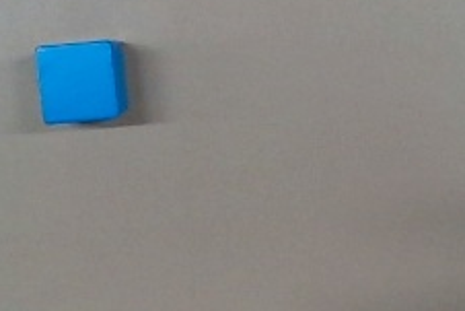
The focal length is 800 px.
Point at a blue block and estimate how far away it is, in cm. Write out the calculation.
Position in the image: (83, 75)
Edges: (40, 85), (124, 78)
Size in pixels = √((124 − 40)² + (85 − 78)²) = 84 px
Physical size ≈ 5.3 cm
Distance from the camera = focal length × physical size / size in pixels = 800 × 5.3 / 84 = 50.5 cm
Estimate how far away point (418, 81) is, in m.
0.549
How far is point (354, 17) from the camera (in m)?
0.543
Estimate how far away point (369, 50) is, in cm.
54.7
